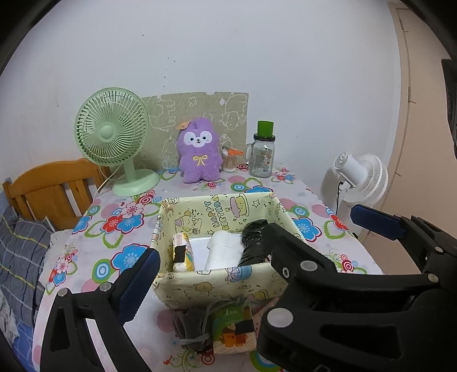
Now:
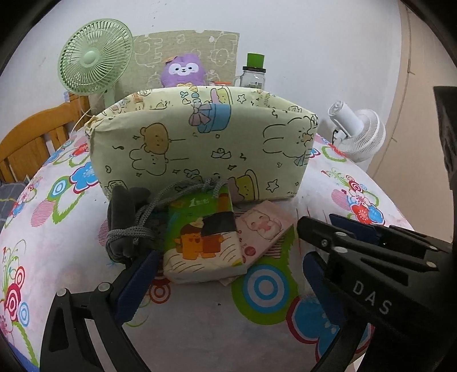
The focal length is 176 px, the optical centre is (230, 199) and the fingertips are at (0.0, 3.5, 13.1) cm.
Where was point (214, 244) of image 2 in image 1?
[242, 339]
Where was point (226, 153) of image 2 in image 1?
[247, 286]
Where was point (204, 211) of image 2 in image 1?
[235, 318]
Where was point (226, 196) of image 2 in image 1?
[248, 309]
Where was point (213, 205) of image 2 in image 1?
[240, 315]
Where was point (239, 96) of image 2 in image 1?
[254, 201]
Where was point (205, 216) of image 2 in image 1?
[236, 322]
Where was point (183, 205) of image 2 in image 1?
[221, 313]
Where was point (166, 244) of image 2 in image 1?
[214, 337]
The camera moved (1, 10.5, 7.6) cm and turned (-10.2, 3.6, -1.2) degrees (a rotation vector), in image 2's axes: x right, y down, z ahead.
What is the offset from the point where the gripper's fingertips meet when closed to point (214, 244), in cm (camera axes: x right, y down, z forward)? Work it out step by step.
Same point in image 1: (242, 339)
Lens distortion: too large to triangulate
Depth: about 11.1 cm
Right of the camera = (x - centre x) * depth / focal length = (214 - 230) * 11.1 / 176 = -1.0 cm
Down from the camera = (y - centre y) * depth / focal length = (244 - 199) * 11.1 / 176 = 2.8 cm
Offset = (right, down, depth) - fingertips = (-1.0, 2.8, 11.1) - (0.0, 3.5, 13.1) = (-1.0, -0.7, -2.0) cm
If I closed now, would that point be between the fingertips? maybe
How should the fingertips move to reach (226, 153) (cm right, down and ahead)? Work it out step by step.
Same point in image 1: (247, 286)
Lens distortion: too large to triangulate
Depth: about 13.5 cm
Right of the camera = (x - centre x) * depth / focal length = (226 - 230) * 13.5 / 176 = -0.3 cm
Down from the camera = (y - centre y) * depth / focal length = (153 - 199) * 13.5 / 176 = -3.5 cm
Offset = (right, down, depth) - fingertips = (-0.3, -3.5, 13.5) - (0.0, 3.5, 13.1) = (-0.3, -7.0, 0.4) cm
If I closed now, would that point be between the fingertips? no
